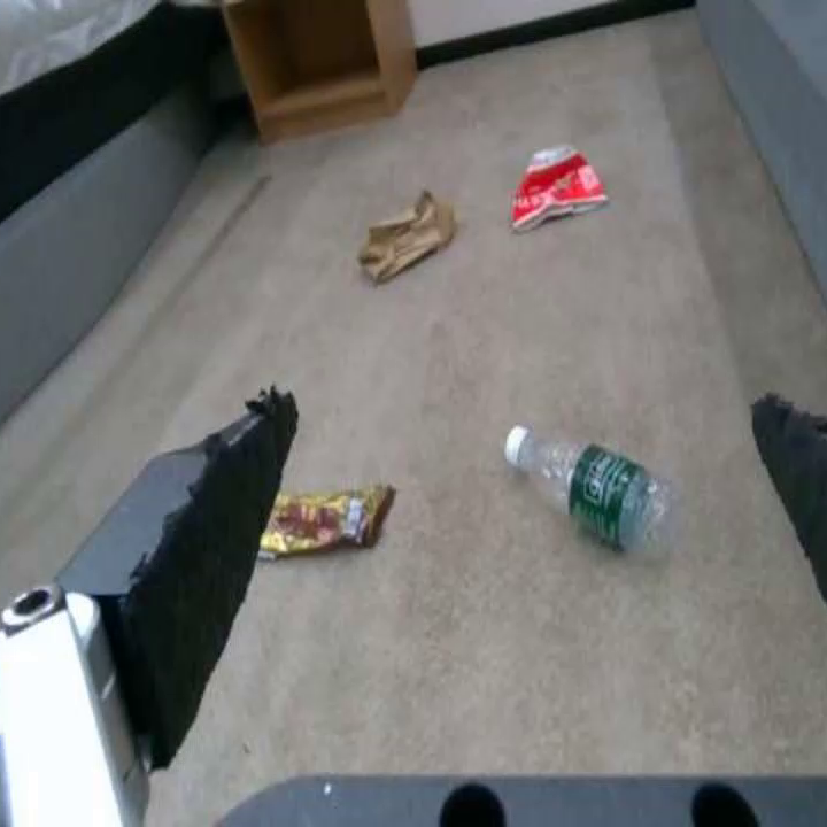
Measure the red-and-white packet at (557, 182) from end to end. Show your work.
True size ≈ 14.8 cm
Edge pixels: (514, 196), (595, 171)
Size in pixels = √((595 - 514)² + (196 - 171)²) = 85 px
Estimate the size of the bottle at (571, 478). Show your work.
True size ≈ 17.8 cm
Edge pixels: (504, 445), (666, 526)
Size in pixels = √((666 - 504)² + (526 - 445)²) = 181 px
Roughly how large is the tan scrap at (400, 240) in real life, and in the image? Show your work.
True size ≈ 18.0 cm
Edge pixels: (360, 268), (451, 207)
Size in pixels = √((451 - 360)² + (268 - 207)²) = 110 px
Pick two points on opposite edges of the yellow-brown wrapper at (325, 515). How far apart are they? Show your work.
True size ≈ 6.5 cm
Edge pixels: (324, 493), (329, 550)
Size in pixels = √((329 - 324)² + (550 - 493)²) = 57 px
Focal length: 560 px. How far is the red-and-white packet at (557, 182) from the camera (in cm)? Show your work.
Distance from the camera = focal length · true size / size in pixels = 560 · 14.8 / 85 = 97.5 cm
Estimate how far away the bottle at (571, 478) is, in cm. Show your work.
Distance from the camera = focal length · true size / size in pixels = 560 · 17.8 / 181 = 55.1 cm
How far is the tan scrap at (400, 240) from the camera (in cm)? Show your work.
Distance from the camera = focal length · true size / size in pixels = 560 · 18.0 / 110 = 91.6 cm
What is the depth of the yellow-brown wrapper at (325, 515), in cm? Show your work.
Distance from the camera = focal length · true size / size in pixels = 560 · 6.5 / 57 = 63.9 cm
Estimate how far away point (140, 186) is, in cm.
125.7
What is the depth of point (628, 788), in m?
0.050
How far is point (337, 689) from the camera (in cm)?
50.6
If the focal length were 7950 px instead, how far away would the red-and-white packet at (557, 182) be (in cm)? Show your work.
Distance from the camera = focal length · true size / size in pixels = 7950 · 14.8 / 85 = 1384.2 cm
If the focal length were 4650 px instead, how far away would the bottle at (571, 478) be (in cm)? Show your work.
Distance from the camera = focal length · true size / size in pixels = 4650 · 17.8 / 181 = 457.3 cm
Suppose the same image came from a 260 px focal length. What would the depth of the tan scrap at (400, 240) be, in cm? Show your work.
Distance from the camera = focal length · true size / size in pixels = 260 · 18.0 / 110 = 42.5 cm
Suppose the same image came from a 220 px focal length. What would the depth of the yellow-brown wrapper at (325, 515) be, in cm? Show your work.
Distance from the camera = focal length · true size / size in pixels = 220 · 6.5 / 57 = 25.1 cm
